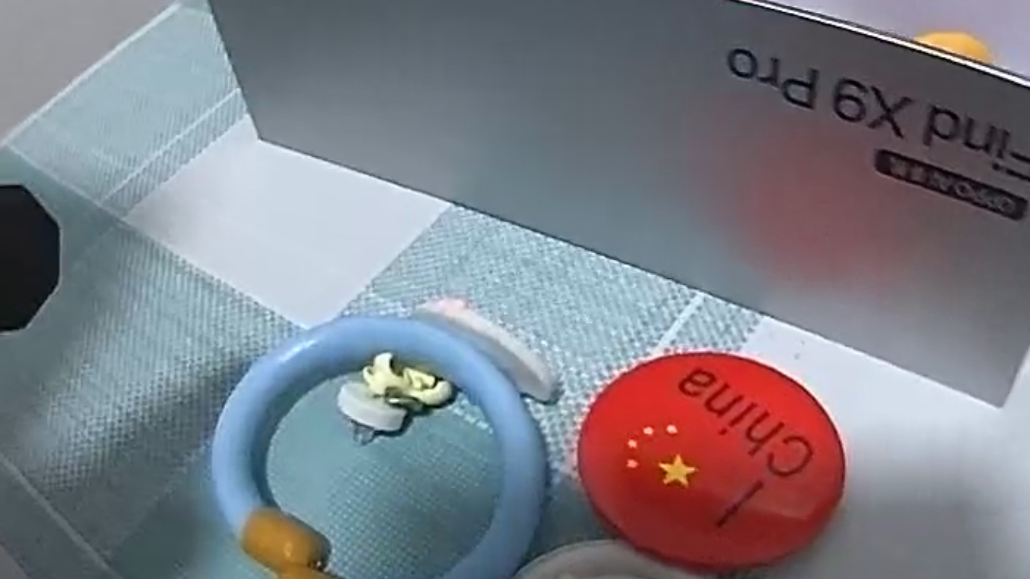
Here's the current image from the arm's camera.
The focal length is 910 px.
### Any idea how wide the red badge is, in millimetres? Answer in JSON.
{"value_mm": 41}

